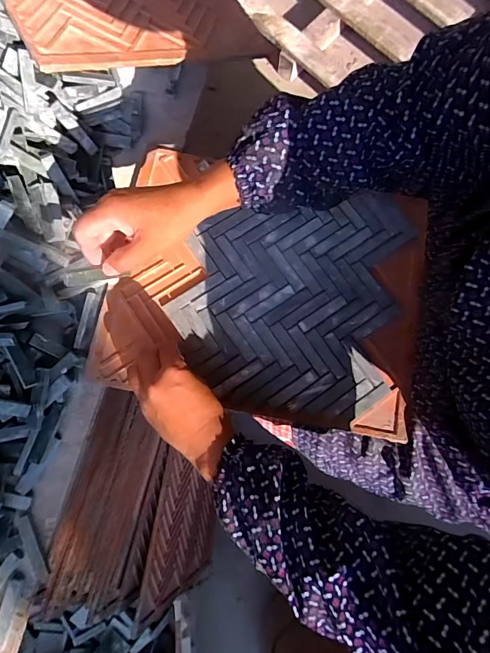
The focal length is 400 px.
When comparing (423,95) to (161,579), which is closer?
(423,95)

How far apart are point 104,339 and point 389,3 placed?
1.145 metres

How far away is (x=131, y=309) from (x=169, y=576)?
446 mm

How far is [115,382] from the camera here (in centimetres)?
43.0

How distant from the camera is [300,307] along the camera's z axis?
1.491 ft

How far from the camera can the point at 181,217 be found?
337 millimetres

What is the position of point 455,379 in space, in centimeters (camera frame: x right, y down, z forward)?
(17.2, 4.3, 32.4)

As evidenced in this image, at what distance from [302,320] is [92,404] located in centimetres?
25.0

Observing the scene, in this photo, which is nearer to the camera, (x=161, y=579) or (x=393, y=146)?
(x=393, y=146)

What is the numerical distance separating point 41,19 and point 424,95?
14.79 inches

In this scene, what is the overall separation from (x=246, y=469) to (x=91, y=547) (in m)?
0.352

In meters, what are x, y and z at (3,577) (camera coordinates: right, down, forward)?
(-0.233, 0.242, 0.382)

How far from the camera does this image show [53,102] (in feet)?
1.385

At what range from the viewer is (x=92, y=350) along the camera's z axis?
0.434 m

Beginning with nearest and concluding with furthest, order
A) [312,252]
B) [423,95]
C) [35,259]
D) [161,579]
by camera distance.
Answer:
[423,95], [35,259], [312,252], [161,579]

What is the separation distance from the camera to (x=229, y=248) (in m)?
0.460

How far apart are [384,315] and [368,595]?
0.273 metres

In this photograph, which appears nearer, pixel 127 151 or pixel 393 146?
pixel 393 146

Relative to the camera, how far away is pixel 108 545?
55.7 centimetres

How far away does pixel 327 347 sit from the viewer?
1.464 ft

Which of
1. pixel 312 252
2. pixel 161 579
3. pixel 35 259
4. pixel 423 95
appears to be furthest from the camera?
pixel 161 579

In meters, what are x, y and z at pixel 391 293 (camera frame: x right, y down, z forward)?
(0.172, -0.038, 0.465)

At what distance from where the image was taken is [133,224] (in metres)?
0.332
